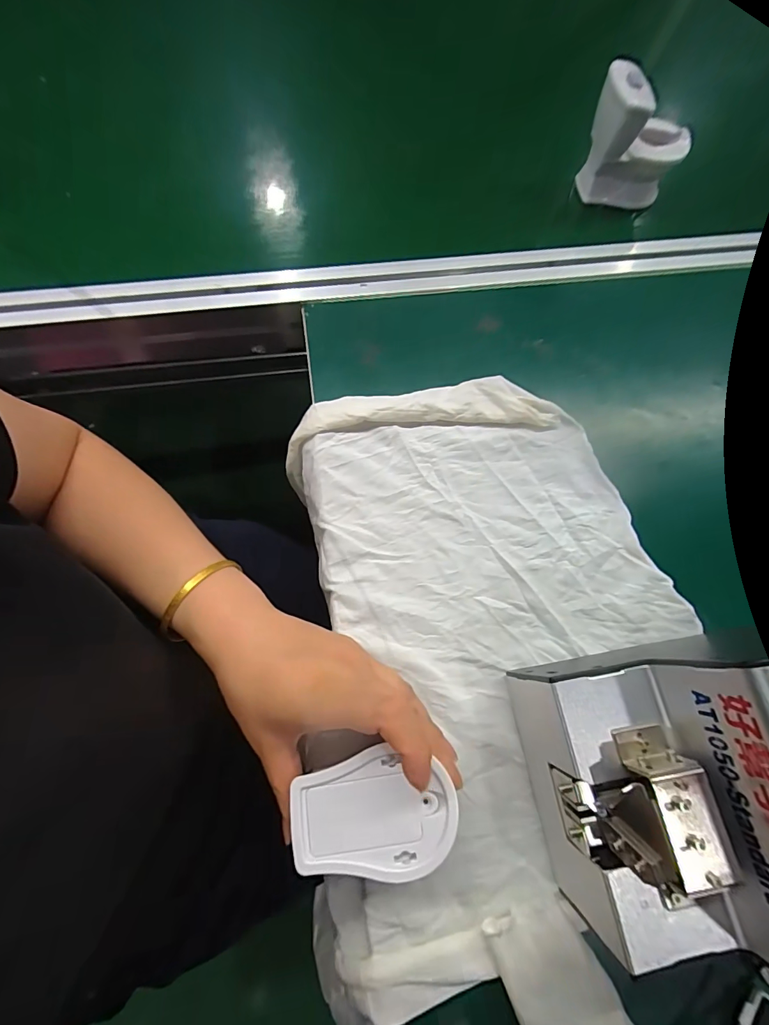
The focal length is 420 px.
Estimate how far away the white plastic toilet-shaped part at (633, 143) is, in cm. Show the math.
Endpoints: (633, 61), (590, 205)
True span ≈ 15.4 cm
Apparent span = sqrt((633 - 590)^2 + (205 - 61)^2) = 150 px
Depth = focal length * true span / apparent span = 420 * 15.4 / 150 = 43.1 cm
